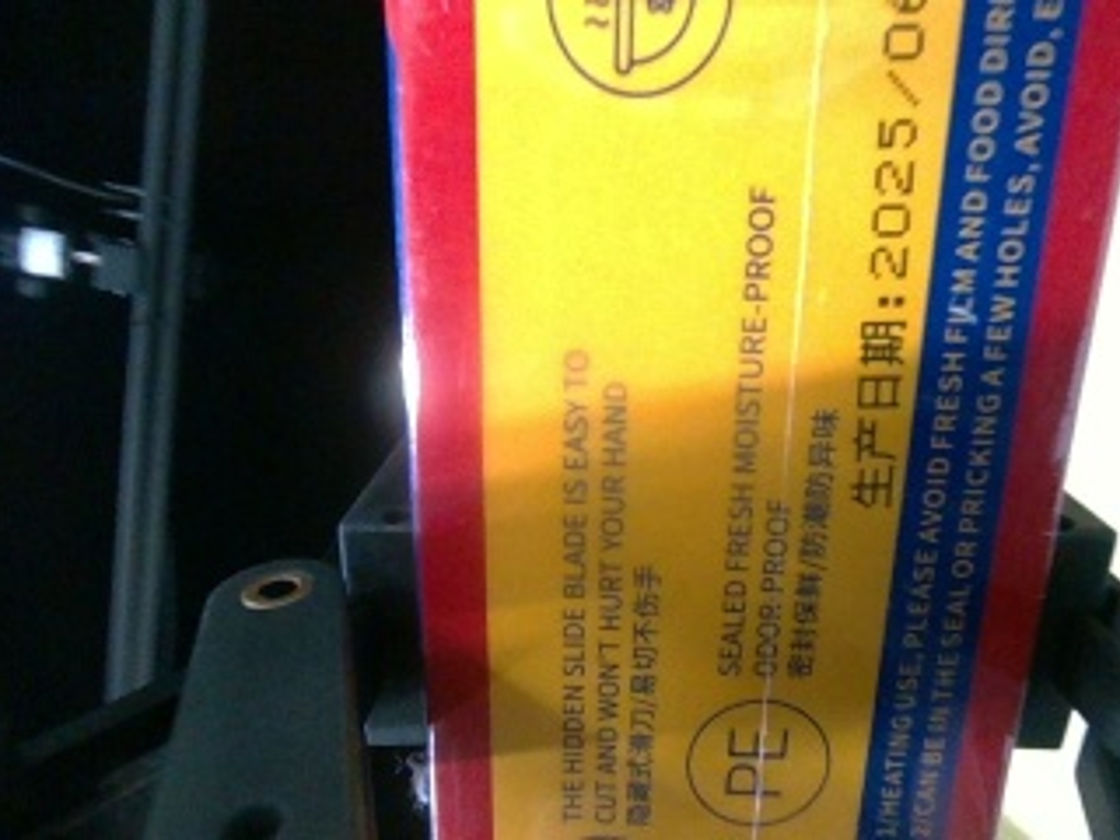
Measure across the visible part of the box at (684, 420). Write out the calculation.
Actual size: about 5.6 cm
Opposite edges: (414, 420), (1069, 420)
Apparent size = 1069 - 414 = 655 px
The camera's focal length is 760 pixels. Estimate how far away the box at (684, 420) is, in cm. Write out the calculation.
Distance from the camera = focal length * actual size / apparent size = 760 * 5.6 / 655 = 6.5 cm
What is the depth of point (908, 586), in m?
0.070
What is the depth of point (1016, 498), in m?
0.067
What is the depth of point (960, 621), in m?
0.071
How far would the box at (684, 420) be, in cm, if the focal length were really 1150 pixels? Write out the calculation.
Distance from the camera = focal length * actual size / apparent size = 1150 * 5.6 / 655 = 9.8 cm
